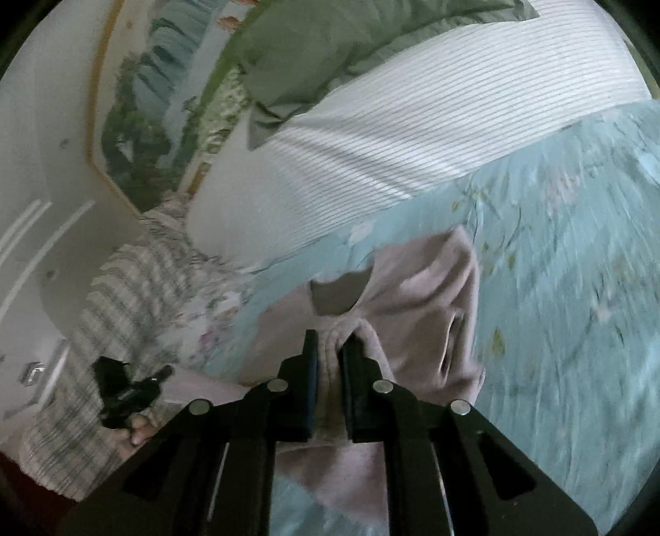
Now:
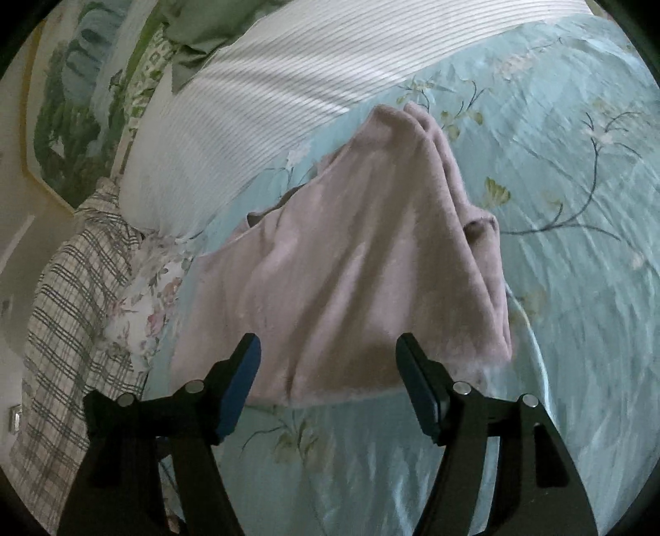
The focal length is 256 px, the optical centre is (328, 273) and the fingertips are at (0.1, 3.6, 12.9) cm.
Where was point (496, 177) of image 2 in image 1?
[502, 329]
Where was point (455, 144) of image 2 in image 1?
[485, 282]
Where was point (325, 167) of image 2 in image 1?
[380, 269]
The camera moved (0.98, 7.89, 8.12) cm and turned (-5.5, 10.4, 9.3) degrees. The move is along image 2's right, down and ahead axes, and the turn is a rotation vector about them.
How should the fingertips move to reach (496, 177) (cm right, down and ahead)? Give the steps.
In image 1: (502, 329)
Lens distortion: too large to triangulate
Depth ≈ 14.7 cm
Right of the camera ≈ 12.1 cm
Down from the camera ≈ -6.9 cm
Offset = (right, down, depth) − fingertips = (12.1, -6.9, 14.7) − (0.1, 3.6, 12.9) = (12.0, -10.5, 1.8) cm
Would the fingertips close on that exact spot? no
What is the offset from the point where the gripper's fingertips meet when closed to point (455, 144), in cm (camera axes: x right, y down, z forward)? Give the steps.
In image 1: (485, 282)
Lens distortion: too large to triangulate
Depth ≈ 19.0 cm
Right of the camera ≈ 11.4 cm
Down from the camera ≈ -11.6 cm
Offset = (right, down, depth) − fingertips = (11.4, -11.6, 19.0) − (0.1, 3.6, 12.9) = (11.3, -15.2, 6.1) cm
Would the fingertips close on that exact spot? no
